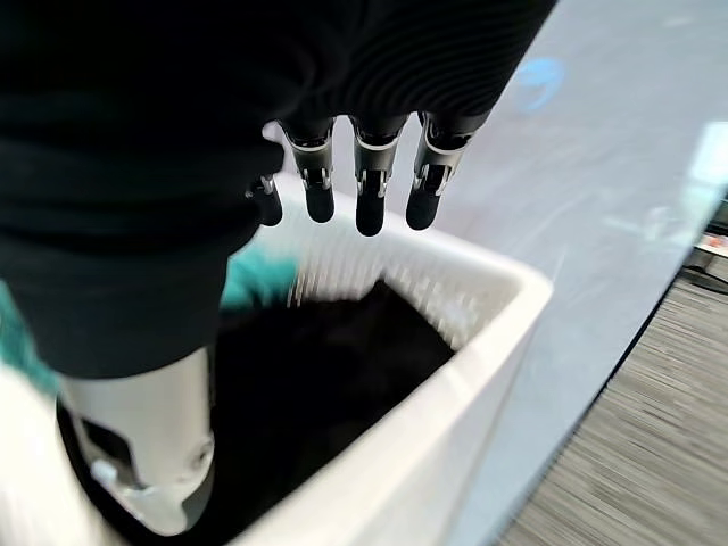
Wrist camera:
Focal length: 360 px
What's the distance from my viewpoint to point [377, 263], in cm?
35.8cm
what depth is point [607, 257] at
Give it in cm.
47.3cm
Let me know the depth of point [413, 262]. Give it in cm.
33.9cm
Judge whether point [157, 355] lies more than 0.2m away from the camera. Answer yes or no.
no
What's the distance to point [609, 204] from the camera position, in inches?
18.2in
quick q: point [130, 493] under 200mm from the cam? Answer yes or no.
yes
